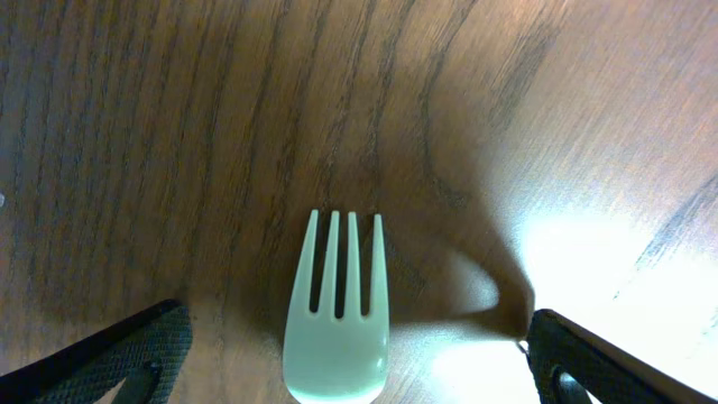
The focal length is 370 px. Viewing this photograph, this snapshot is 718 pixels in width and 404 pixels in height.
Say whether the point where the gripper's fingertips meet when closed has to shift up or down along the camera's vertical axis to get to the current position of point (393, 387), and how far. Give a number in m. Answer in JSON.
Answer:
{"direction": "down", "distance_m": 0.018}

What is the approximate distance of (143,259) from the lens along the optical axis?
0.305 ft

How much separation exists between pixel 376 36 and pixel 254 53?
0.090 feet

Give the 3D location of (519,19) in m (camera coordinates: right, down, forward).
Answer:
(0.036, -0.039, 0.079)

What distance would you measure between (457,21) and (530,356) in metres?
0.088

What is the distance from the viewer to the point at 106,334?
2.96 inches

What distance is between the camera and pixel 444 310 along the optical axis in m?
0.096

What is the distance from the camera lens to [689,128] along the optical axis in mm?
84

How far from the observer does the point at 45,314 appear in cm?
9.7

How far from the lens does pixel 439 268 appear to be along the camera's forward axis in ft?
0.306

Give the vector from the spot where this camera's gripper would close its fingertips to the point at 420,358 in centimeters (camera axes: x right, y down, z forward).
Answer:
(1.8, 0.9, 0.5)

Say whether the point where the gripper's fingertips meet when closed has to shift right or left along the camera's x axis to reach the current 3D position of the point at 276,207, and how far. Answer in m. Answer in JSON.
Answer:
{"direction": "left", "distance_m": 0.019}

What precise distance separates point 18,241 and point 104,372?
1.90 inches

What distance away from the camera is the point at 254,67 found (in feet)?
0.267

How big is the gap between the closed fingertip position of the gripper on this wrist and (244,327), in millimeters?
30

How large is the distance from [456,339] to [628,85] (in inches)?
2.94

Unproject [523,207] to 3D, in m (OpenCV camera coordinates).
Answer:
(0.041, 0.002, 0.089)

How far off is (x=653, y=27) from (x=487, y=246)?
0.198ft

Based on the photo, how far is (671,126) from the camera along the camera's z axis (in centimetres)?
8.4

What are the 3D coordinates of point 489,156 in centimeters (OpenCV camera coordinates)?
(3.2, -1.0, 8.6)

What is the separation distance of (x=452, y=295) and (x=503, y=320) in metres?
0.016

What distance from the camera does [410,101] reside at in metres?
0.083
